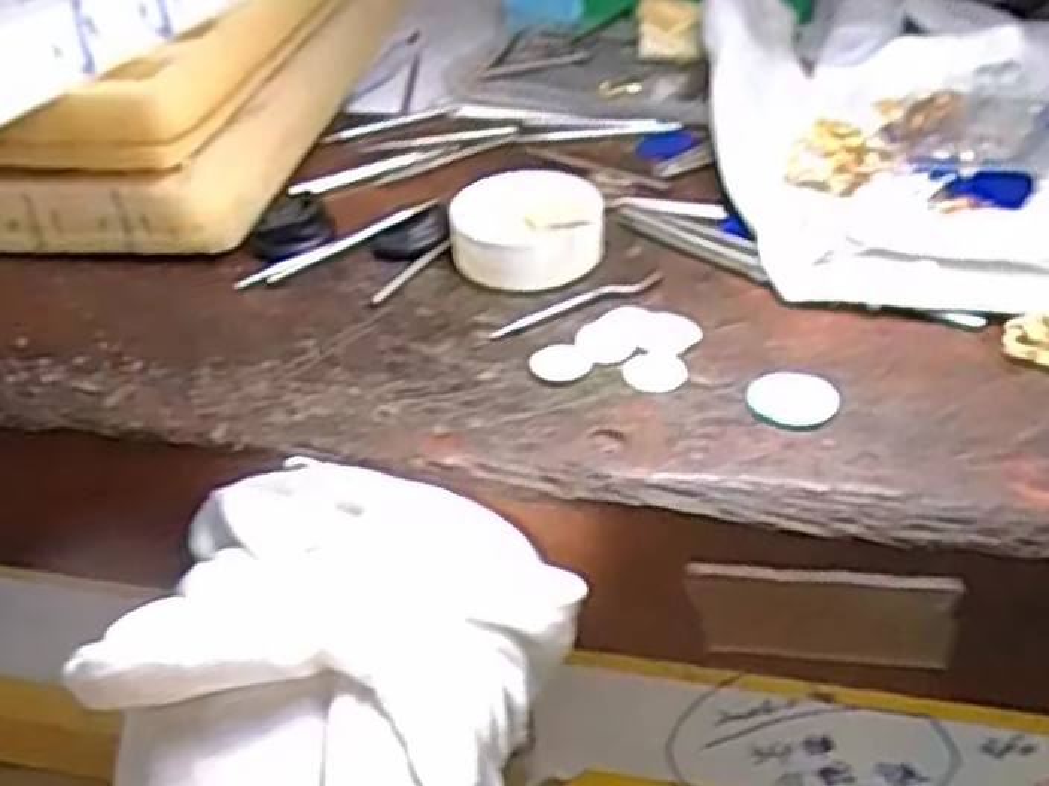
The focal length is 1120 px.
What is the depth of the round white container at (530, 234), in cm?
24.3
